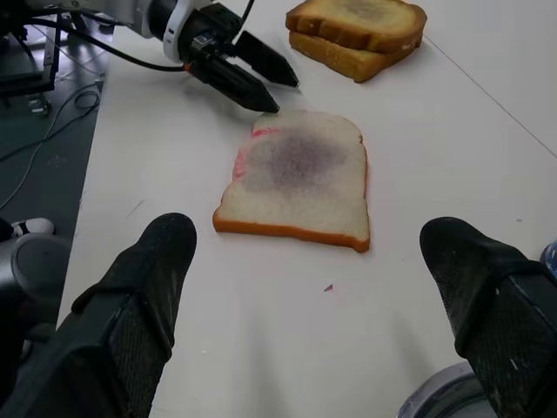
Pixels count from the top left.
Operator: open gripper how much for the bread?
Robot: 0.105m
